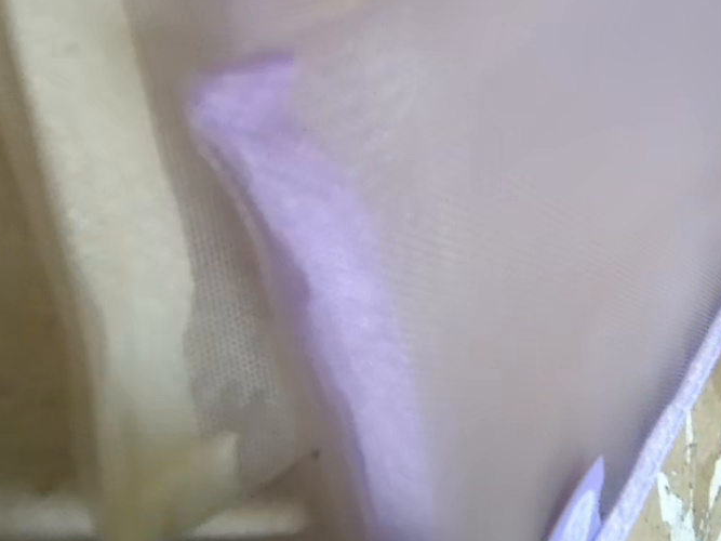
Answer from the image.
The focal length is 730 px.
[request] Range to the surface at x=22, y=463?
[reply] 7.1 cm
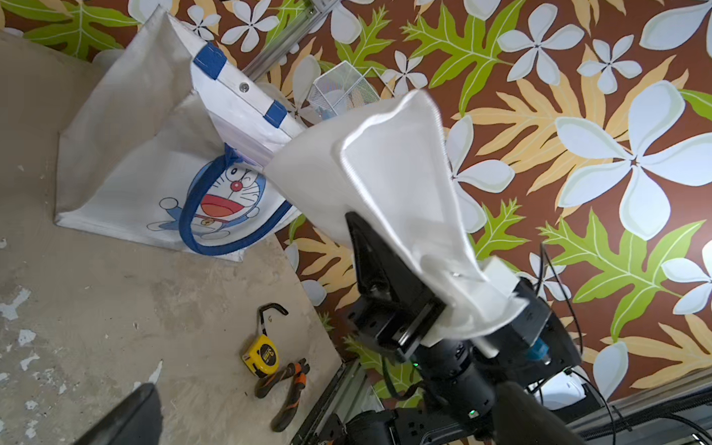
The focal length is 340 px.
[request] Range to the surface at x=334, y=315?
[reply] 86.4 cm
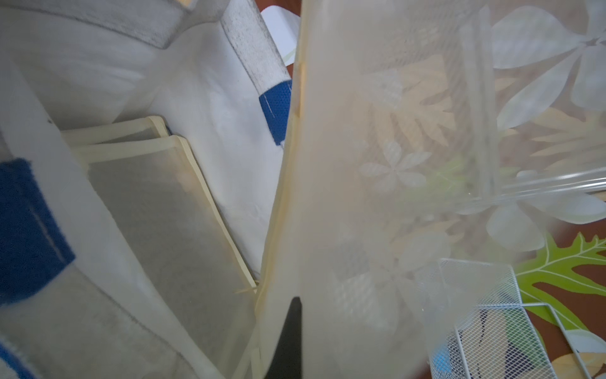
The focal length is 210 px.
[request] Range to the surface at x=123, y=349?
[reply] 8.1 cm
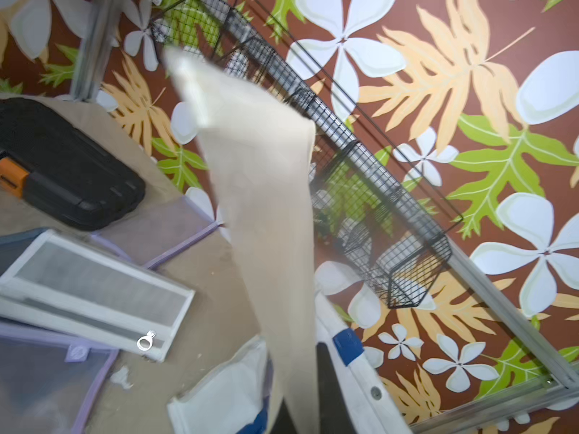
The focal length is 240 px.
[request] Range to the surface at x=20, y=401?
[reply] 30.5 cm
